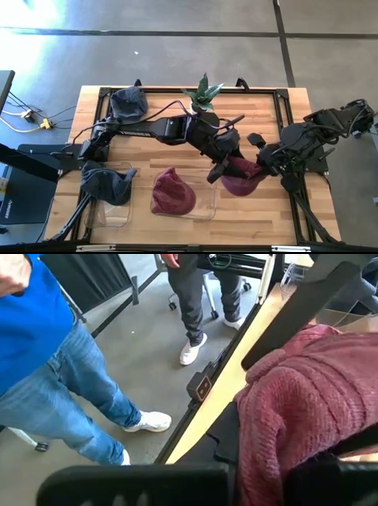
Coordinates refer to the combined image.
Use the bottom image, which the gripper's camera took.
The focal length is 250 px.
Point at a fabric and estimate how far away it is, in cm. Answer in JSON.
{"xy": [316, 399], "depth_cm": 7.2}
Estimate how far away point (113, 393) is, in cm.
105.5
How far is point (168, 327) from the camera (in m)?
1.977
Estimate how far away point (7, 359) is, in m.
0.530
